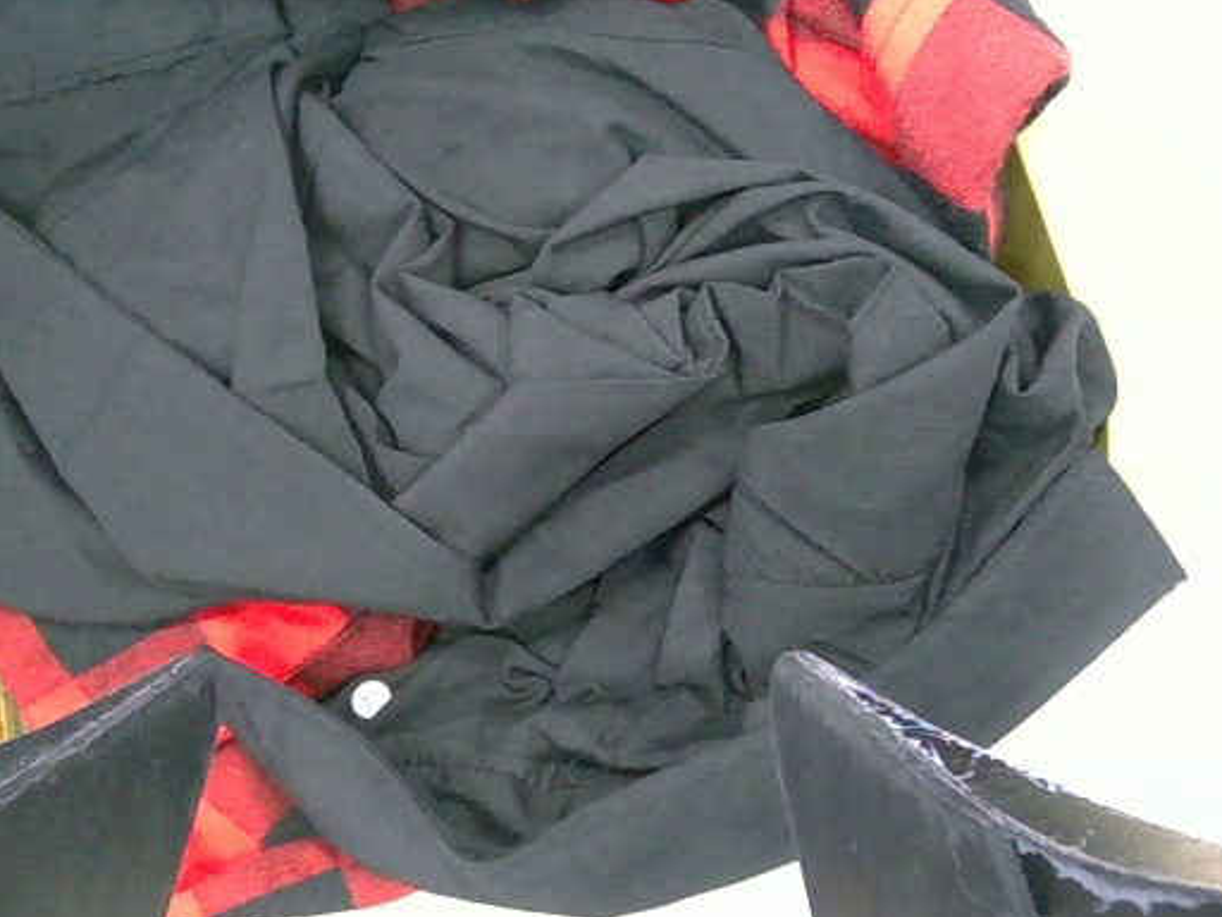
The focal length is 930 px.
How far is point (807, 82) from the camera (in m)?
0.243
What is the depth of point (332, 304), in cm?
23.9
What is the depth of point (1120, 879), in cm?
6.1
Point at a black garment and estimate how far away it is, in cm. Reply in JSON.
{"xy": [509, 321], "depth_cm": 22.4}
